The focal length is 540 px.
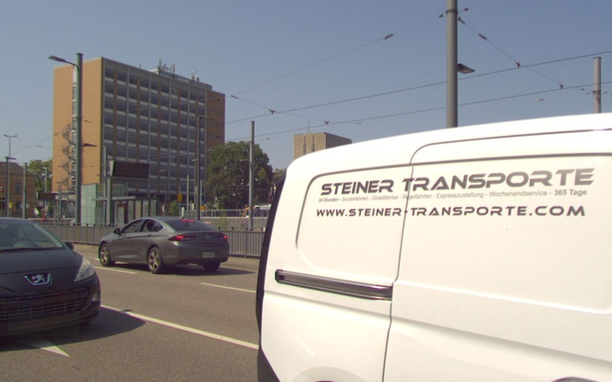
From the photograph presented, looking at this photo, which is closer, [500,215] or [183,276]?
[500,215]

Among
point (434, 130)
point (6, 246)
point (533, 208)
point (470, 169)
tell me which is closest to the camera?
point (533, 208)

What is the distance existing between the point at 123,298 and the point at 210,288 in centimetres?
189

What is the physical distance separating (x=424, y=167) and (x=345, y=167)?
0.46 m

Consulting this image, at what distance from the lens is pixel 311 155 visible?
8.74ft

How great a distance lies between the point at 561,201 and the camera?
5.72 feet

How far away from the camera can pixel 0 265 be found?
6152 millimetres

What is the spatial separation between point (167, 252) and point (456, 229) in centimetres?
1224

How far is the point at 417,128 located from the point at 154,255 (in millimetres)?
12408

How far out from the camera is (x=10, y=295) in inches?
236

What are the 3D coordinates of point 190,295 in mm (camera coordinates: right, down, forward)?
(-2109, 1875, 10086)

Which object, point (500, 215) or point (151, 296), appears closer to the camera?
point (500, 215)

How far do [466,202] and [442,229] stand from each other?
165 mm

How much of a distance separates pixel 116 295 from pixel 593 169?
31.2 feet

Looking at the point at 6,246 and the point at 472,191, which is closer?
the point at 472,191

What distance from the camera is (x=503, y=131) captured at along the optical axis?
76.4 inches

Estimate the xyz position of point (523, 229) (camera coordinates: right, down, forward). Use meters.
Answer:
(0.75, 0.13, 1.82)

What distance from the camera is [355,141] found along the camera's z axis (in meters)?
2.62

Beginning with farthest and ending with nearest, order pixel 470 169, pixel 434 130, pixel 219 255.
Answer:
1. pixel 219 255
2. pixel 434 130
3. pixel 470 169

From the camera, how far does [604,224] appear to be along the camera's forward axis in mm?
1545

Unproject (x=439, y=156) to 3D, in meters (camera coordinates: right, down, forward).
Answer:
(0.52, -0.13, 2.11)

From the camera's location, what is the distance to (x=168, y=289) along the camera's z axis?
35.5ft

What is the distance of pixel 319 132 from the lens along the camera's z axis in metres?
2.65
